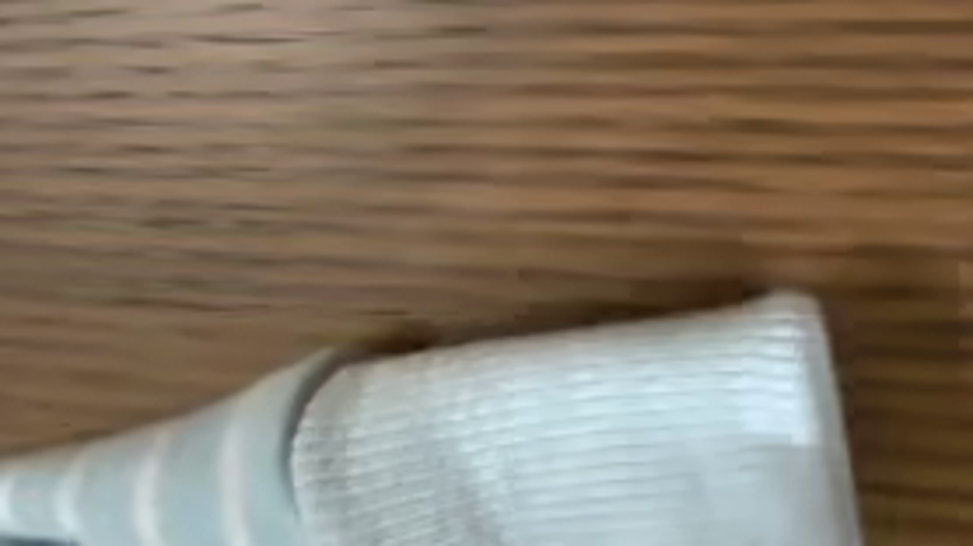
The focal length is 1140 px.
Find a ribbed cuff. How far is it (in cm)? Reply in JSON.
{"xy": [561, 470], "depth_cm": 8.1}
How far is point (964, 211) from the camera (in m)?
0.071
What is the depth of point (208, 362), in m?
0.097
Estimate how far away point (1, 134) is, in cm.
9.6
